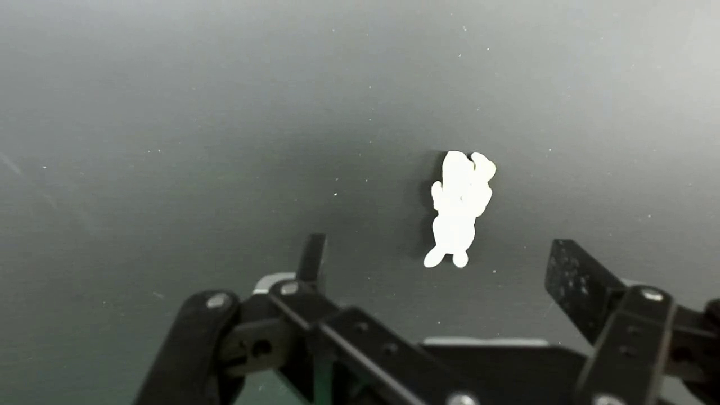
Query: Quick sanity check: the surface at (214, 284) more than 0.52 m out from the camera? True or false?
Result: False
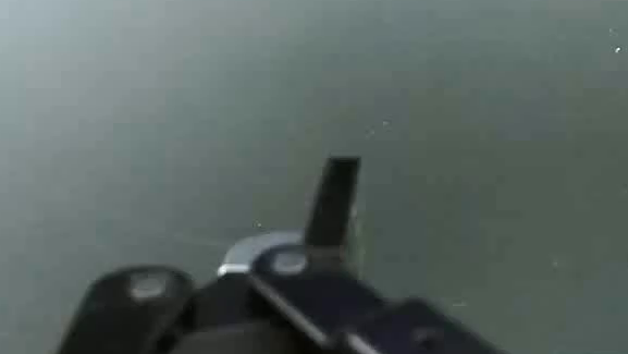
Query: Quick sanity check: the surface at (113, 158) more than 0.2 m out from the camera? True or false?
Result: True
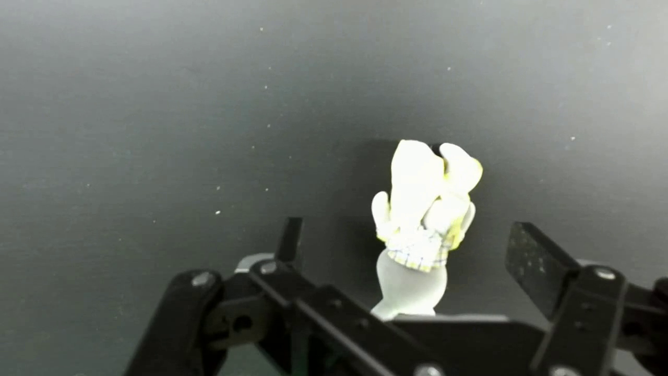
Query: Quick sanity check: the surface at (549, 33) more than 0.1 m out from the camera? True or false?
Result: True
